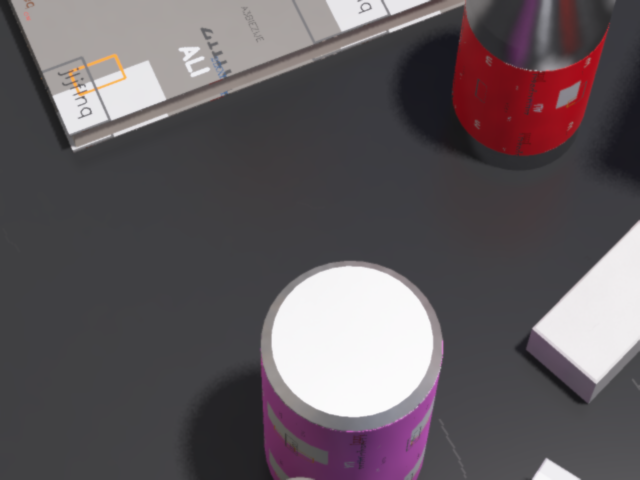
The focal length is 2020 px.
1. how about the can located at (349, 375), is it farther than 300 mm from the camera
yep
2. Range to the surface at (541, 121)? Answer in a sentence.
The distance between the lens and the surface at (541, 121) is 851 mm.
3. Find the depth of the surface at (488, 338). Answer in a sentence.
The z-distance from the camera to the surface at (488, 338) is 860 mm.
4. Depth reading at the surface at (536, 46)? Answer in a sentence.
The camera is separated from the surface at (536, 46) by 795 mm.
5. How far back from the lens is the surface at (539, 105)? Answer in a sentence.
From where the picture was taken, the surface at (539, 105) is about 837 mm away.
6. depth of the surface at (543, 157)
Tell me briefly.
The depth at the surface at (543, 157) is 885 mm.
